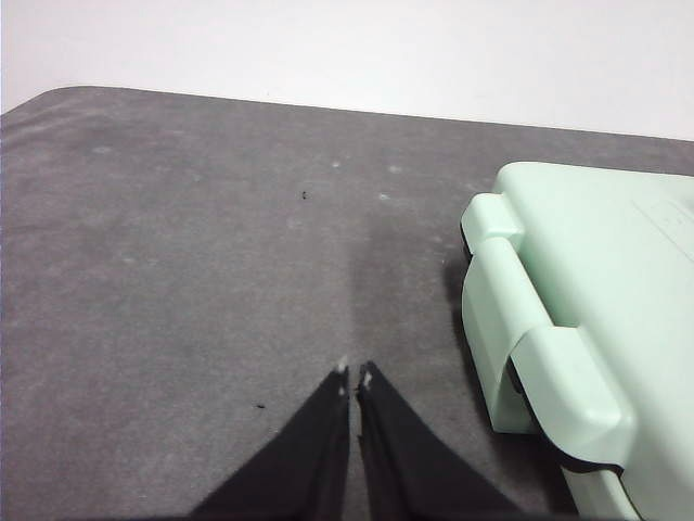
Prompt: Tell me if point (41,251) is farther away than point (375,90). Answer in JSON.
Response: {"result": false}

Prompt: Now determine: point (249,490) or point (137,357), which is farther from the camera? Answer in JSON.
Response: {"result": "point (137,357)"}

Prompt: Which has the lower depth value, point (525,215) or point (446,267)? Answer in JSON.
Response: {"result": "point (525,215)"}

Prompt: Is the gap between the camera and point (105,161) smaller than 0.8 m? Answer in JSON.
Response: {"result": true}

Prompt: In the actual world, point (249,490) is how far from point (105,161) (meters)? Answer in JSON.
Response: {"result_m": 0.478}

